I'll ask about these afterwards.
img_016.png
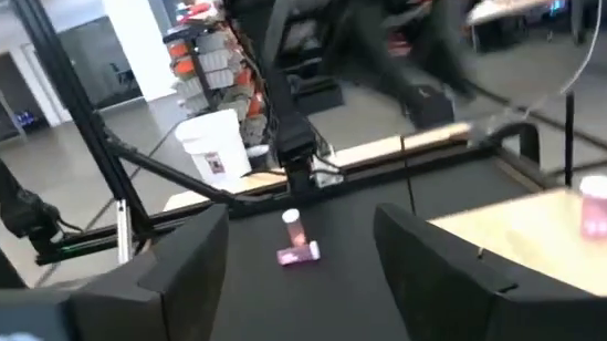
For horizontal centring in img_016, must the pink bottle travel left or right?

Left

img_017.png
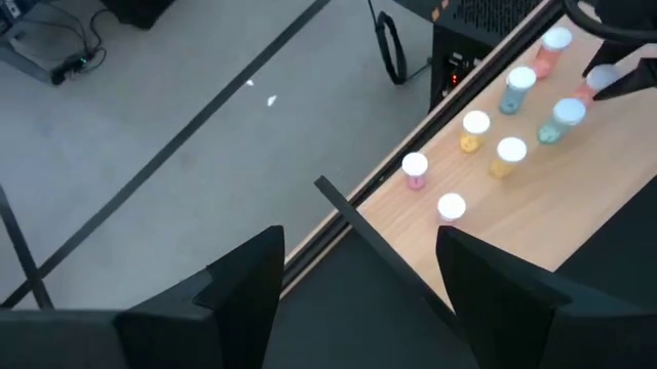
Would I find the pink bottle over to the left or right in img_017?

Right

